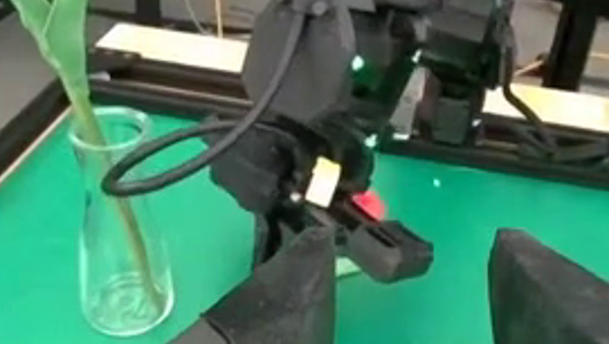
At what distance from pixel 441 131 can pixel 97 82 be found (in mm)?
334

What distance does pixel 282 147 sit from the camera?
0.408 m

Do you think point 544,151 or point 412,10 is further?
point 544,151

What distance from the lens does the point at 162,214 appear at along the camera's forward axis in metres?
0.578

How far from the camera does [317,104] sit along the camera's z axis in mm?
372

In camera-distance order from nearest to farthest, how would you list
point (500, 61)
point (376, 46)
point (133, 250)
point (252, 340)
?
point (252, 340)
point (376, 46)
point (133, 250)
point (500, 61)

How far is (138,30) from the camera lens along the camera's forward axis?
0.847 meters

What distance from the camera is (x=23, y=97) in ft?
7.383

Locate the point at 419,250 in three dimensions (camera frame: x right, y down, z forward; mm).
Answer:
(66, 45, 420)

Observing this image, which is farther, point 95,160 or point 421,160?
point 421,160

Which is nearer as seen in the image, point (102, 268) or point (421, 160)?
point (102, 268)

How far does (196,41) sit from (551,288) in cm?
77.0

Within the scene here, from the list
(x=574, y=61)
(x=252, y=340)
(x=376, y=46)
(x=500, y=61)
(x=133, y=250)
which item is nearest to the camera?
(x=252, y=340)

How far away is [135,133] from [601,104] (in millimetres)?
511

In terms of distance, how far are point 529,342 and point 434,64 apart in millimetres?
543

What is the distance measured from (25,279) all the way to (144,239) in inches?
4.45

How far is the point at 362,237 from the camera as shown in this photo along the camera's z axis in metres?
0.428

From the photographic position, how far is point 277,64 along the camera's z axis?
0.374 meters

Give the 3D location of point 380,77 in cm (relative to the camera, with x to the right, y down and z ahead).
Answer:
(4.3, -5.3, 40.4)

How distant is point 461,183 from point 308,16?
0.305m

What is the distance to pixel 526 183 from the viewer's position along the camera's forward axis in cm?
63.2

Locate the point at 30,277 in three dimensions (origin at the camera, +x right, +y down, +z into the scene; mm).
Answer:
(-190, 73, 517)

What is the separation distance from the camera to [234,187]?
1.413ft
